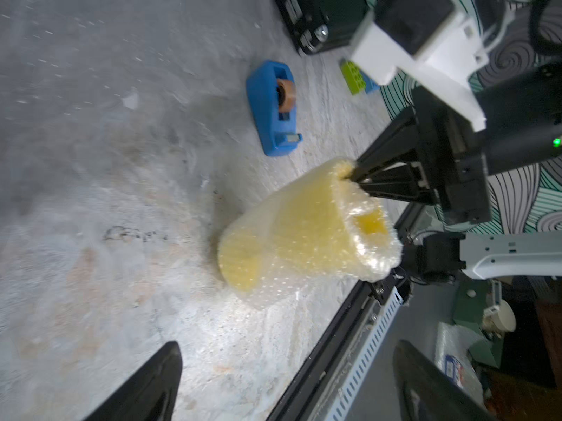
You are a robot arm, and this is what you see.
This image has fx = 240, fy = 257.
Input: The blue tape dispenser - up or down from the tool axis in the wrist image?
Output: up
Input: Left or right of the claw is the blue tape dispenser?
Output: left
